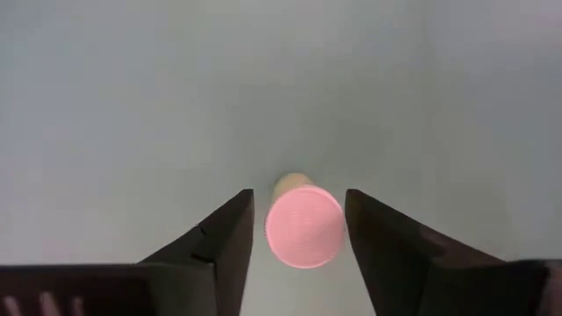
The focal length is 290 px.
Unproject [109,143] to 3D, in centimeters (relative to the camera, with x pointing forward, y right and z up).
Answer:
(14.5, -8.6, 0.7)

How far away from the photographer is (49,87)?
143mm

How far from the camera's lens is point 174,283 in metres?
0.04

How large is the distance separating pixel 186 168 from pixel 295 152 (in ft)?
0.18

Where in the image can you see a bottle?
[304, 225]

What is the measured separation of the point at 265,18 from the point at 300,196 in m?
0.10

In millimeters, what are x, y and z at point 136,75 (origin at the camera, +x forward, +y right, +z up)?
(144, -71, 42)

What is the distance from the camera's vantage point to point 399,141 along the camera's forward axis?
0.15m

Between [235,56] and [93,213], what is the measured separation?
0.11 metres

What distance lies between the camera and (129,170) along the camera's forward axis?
5.73 inches

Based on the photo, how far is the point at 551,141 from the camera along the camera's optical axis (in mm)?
146

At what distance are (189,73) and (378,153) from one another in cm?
10.4

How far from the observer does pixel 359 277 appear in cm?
14.8

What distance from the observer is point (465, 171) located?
0.15m

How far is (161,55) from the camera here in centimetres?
14.3
